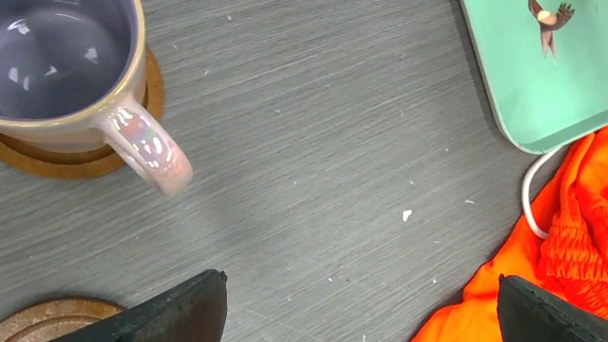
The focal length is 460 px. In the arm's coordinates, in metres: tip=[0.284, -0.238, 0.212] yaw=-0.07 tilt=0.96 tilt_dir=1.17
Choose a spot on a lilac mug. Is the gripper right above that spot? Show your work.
Lilac mug: at (32, 58)
Going straight down, the gripper lands at: (246, 250)
Offset right in the image: about -0.127 m
Offset up in the image: about 0.115 m
Image right, in the arm's axes = (cos(yaw), sin(yaw)) = (cos(-0.07), sin(-0.07)) = (0.998, -0.070)
Image up, in the arm's axes = (-sin(yaw), cos(yaw)) = (0.070, 0.998)
Move = offset right * image right + offset up * image up = -0.127 * (0.998, -0.070) + 0.115 * (0.070, 0.998) = (-0.119, 0.124) m
Target = tip + move = (0.284, -0.238) + (-0.119, 0.124) = (0.165, -0.114) m
Length of the move = sqrt((-0.119)^2 + 0.124^2) = 0.172 m
Lined up (within 0.02 m)? 0.172 >= 0.02, so no
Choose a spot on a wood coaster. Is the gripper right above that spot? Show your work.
Wood coaster: at (51, 319)
Going straight down, the gripper lands at: (246, 250)
Offset right in the image: about -0.117 m
Offset up in the image: about -0.038 m
Image right, in the arm's axes = (cos(yaw), sin(yaw)) = (cos(-0.07), sin(-0.07)) = (0.998, -0.070)
Image up, in the arm's axes = (-sin(yaw), cos(yaw)) = (0.070, 0.998)
Move = offset right * image right + offset up * image up = -0.117 * (0.998, -0.070) + (-0.038) * (0.070, 0.998) = (-0.119, -0.030) m
Target = tip + move = (0.284, -0.238) + (-0.119, -0.030) = (0.165, -0.268) m
Length of the move = sqrt((-0.119)^2 + (-0.030)^2) = 0.123 m
Lined up (within 0.02 m)? 0.123 >= 0.02, so no
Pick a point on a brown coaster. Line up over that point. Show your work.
Brown coaster: at (51, 165)
Going straight down, the gripper lands at: (246, 250)
Offset right in the image: about -0.116 m
Offset up in the image: about 0.052 m
Image right, in the arm's axes = (cos(yaw), sin(yaw)) = (cos(-0.07), sin(-0.07)) = (0.998, -0.070)
Image up, in the arm's axes = (-sin(yaw), cos(yaw)) = (0.070, 0.998)
Move = offset right * image right + offset up * image up = -0.116 * (0.998, -0.070) + 0.052 * (0.070, 0.998) = (-0.112, 0.060) m
Target = tip + move = (0.284, -0.238) + (-0.112, 0.060) = (0.172, -0.178) m
Length of the move = sqrt((-0.112)^2 + 0.060^2) = 0.127 m
Lined up already (within 0.02 m)? 0.127 >= 0.02, so no
